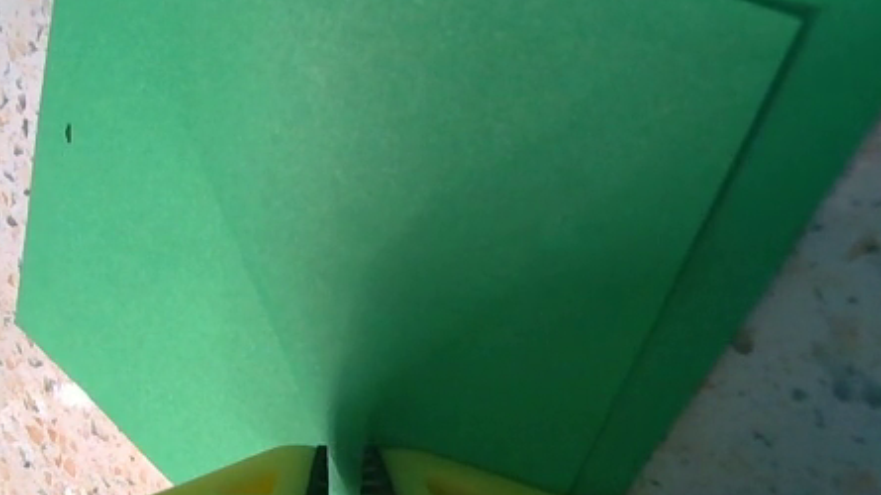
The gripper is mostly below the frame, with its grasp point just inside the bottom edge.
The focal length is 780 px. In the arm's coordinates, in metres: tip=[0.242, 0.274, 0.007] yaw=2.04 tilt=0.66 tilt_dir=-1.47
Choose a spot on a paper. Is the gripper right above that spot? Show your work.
Paper: at (396, 109)
Going straight down, the gripper lands at: (360, 475)
Error right in the image ≈ 0.007 m
Error up in the image ≈ 0.046 m
Image right, in the arm's axes = (cos(yaw), sin(yaw)) = (cos(2.04), sin(2.04)) = (-0.452, 0.892)
Image up, in the arm's axes = (-sin(yaw), cos(yaw)) = (-0.892, -0.452)
Move = error right × image right + error up × image up = 0.007 × (-0.452, 0.892) + 0.046 × (-0.892, -0.452) = (-0.044, -0.015) m
Goal = tip + move = (0.242, 0.274) + (-0.044, -0.015) = (0.198, 0.259) m
Length of the move = √((-0.044)² + (-0.015)²) = 0.046 m
Lined up (within 0.02 m)? 0.046 ≥ 0.02, so no
